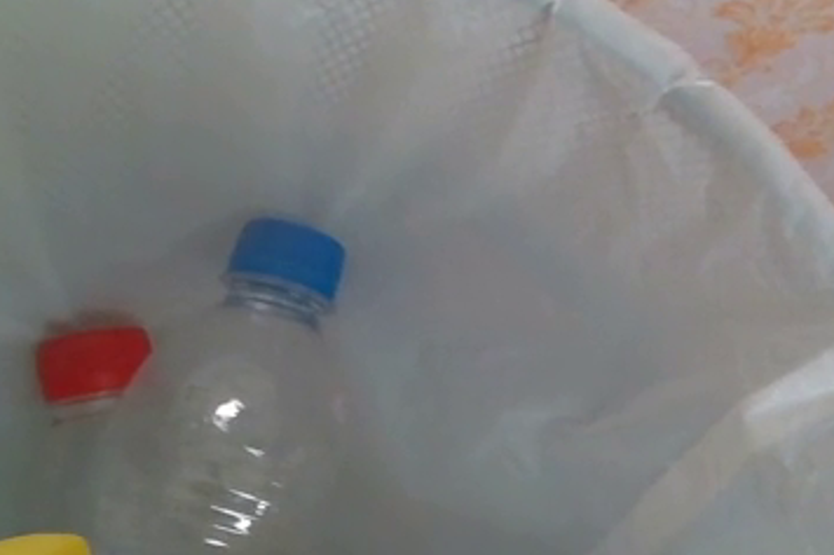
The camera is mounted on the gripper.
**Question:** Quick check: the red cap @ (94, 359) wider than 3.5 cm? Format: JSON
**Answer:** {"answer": false}

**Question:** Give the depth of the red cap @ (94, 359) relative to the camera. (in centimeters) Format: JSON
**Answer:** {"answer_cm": 26.5}

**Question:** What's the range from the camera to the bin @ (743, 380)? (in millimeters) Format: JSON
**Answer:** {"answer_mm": 201}

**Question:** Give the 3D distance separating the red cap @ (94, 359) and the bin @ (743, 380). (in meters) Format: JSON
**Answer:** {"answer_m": 0.185}

